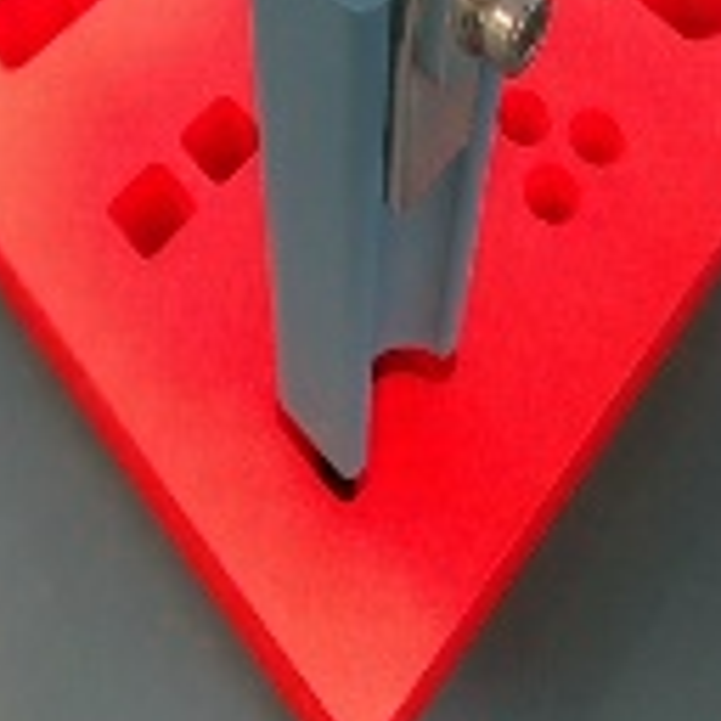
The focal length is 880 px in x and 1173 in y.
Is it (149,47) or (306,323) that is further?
(149,47)

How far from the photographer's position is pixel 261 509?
200 mm

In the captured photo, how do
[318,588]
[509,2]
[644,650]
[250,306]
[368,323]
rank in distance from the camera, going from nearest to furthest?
[509,2], [368,323], [318,588], [250,306], [644,650]

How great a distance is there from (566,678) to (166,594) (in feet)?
0.36

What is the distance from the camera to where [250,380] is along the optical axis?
8.36 inches

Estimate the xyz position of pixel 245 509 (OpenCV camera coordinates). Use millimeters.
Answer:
(-26, 25, 200)

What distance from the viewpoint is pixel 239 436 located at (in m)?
0.21

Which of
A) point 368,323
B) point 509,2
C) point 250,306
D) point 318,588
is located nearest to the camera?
point 509,2

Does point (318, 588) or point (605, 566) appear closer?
point (318, 588)

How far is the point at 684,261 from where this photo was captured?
0.744ft

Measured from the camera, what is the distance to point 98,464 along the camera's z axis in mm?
256

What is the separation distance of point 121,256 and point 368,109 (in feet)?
0.38

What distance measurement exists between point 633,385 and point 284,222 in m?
0.12

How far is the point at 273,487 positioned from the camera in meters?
0.20

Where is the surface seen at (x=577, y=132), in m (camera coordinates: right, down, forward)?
(0.061, -0.048, 0.247)

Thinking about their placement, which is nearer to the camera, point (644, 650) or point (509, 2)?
point (509, 2)

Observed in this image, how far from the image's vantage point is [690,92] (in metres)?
0.25

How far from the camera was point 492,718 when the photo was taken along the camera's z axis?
234 millimetres

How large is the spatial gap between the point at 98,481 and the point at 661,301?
15.9 centimetres

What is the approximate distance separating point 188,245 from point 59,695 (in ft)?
0.32

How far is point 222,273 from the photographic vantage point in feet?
0.73

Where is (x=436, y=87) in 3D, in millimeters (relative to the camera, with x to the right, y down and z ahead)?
(11, -31, 132)
